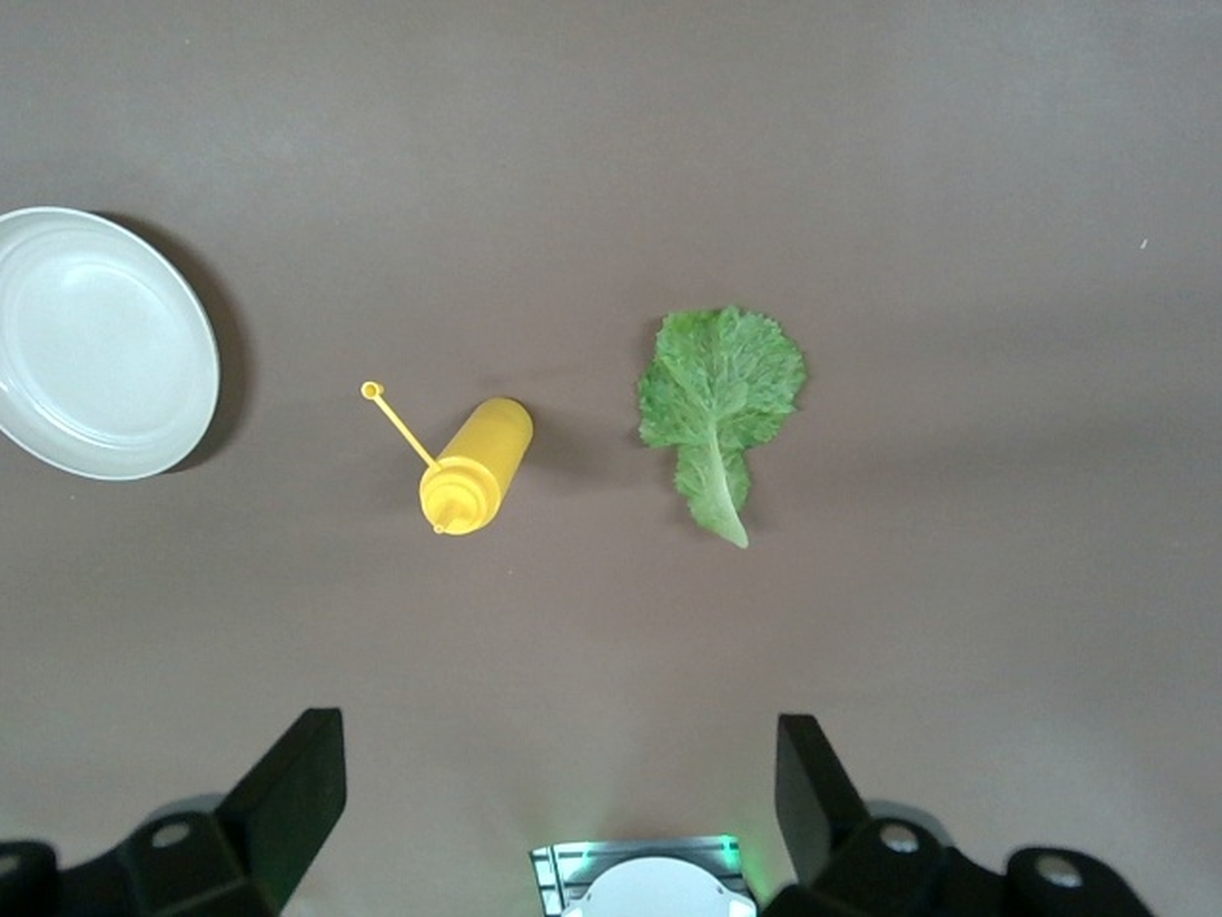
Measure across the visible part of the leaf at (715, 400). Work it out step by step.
Real size: about 13.9 cm
Edges: (681, 494), (747, 313)
Apparent size = sqrt((747 - 681)^2 + (494 - 313)^2) = 193 px
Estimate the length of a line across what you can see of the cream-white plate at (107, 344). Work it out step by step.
Real size: about 19.4 cm
Edges: (109, 222), (109, 478)
Apparent size = 478 - 222 = 256 px
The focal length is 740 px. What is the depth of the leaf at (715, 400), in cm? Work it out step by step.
Distance = focal length * real size / apparent size = 740 * 13.9 / 193 = 53.3 cm
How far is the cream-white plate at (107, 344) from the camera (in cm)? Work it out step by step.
Distance = focal length * real size / apparent size = 740 * 19.4 / 256 = 56.1 cm
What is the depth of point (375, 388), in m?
0.43
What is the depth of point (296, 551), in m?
0.60
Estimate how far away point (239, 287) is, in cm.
53.4
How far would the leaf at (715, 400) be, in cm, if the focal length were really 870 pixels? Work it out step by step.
Distance = focal length * real size / apparent size = 870 * 13.9 / 193 = 62.7 cm
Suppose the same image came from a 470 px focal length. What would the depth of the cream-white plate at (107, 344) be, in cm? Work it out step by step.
Distance = focal length * real size / apparent size = 470 * 19.4 / 256 = 35.6 cm
